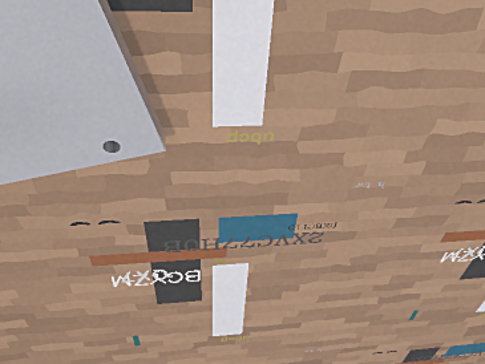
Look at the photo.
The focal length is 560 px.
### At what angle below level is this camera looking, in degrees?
Roughly 40°

